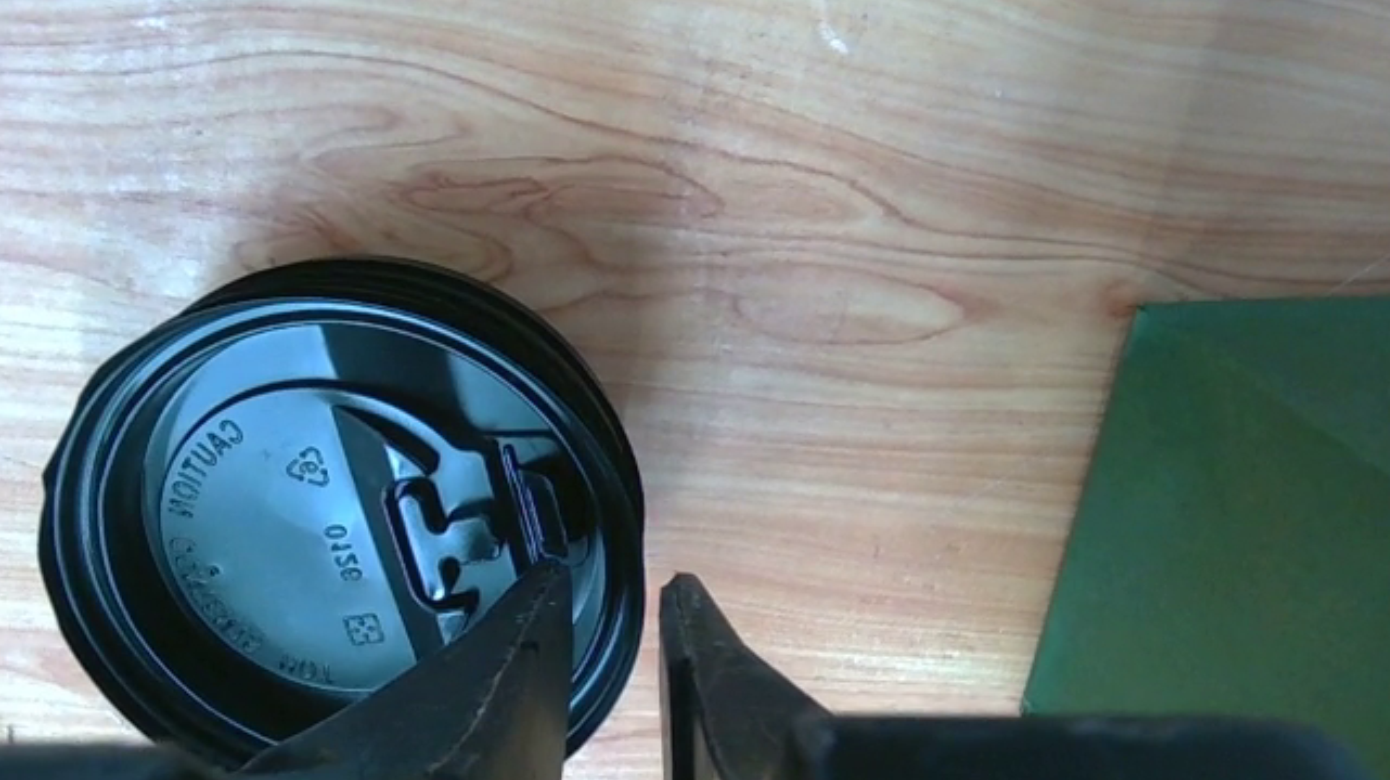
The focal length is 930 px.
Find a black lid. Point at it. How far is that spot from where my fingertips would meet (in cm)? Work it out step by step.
Where the fingertips would meet: pixel (612, 582), depth ≈ 14.9 cm
Black lid: pixel (343, 447), depth ≈ 14.7 cm
Forward = object depth - fingertip depth = 14.7 - 14.9 = -0.2 cm
Right of the fingertips ≈ -4.2 cm
Down from the fingertips ≈ -2.1 cm
Total distance = sqrt(forward^2 + right^2 + down^2) = sqrt((-0.2)^2 + (-4.2)^2 + (-2.1)^2) = 4.7 cm
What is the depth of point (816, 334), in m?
0.17
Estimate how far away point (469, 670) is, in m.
0.10
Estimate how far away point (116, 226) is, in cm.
15.3
